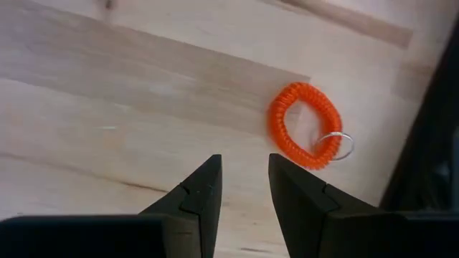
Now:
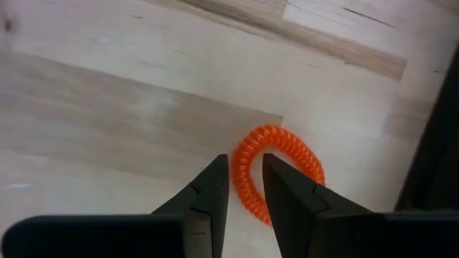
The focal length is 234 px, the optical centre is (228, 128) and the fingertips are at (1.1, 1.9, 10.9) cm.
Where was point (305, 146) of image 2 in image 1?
[328, 99]
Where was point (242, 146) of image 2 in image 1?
[279, 97]
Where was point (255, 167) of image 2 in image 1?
[288, 117]
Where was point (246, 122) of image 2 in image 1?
[281, 79]
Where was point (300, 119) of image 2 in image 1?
[324, 79]
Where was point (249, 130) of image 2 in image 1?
[284, 85]
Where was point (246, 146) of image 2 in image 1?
[282, 97]
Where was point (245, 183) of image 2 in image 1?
[280, 128]
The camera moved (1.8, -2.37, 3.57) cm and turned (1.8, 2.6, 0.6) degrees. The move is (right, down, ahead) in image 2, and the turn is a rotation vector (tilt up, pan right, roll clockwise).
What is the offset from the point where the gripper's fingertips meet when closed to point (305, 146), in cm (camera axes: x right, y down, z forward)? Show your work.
Same point in image 1: (328, 99)
Lens distortion: small
Without the rotation = (328, 99) rotated by (-1.8, -2.6, -0.6) degrees = (315, 106)
Parallax in y = 106 - 146 = -40 px
Pixels from centre = 106 - 128 = -22 px
Depth = (focal length * move down - pixels from centre * move ahead) / parallax = (234 * (-2.37) - (-22) * 3.57) / (-40) = (-554.58 - (-78.54)) / (-40) = -476.04 / (-40) = 11.9 cm
Right of the camera = (x - centre x) * depth / focal length = (305 - 228) * 11.9 / 234 = 3.9 cm
Down from the camera = (y - centre y) * depth / focal length = (146 - 128) * 11.9 / 234 = 0.9 cm
From the fingertips = (right, down, depth) - fingertips = (3.9, 0.9, 11.9) - (1.1, 1.9, 10.9) = (2.8, -1.0, 1.0) cm
Between the fingers? maybe
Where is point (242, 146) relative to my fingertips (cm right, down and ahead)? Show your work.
Same point in image 1: (279, 97)
Lens distortion: small
Without the rotation = (279, 97) rotated by (-1.8, -2.6, -0.6) degrees = (268, 104)
Parallax in y = 104 - 146 = -42 px
Pixels from centre = 104 - 128 = -24 px
Depth = (focal length * move down - pixels from centre * move ahead) / parallax = (234 * (-2.37) - (-24) * 3.57) / (-42) = (-554.58 - (-85.68)) / (-42) = -468.9 / (-42) = 11.2 cm
Right of the camera = (x - centre x) * depth / focal length = (242 - 228) * 11.2 / 234 = 0.7 cm
Down from the camera = (y - centre y) * depth / focal length = (146 - 128) * 11.2 / 234 = 0.9 cm
From the fingertips = (right, down, depth) - fingertips = (0.7, 0.9, 11.2) - (1.1, 1.9, 10.9) = (-0.4, -1.0, 0.3) cm
Between the fingers? maybe
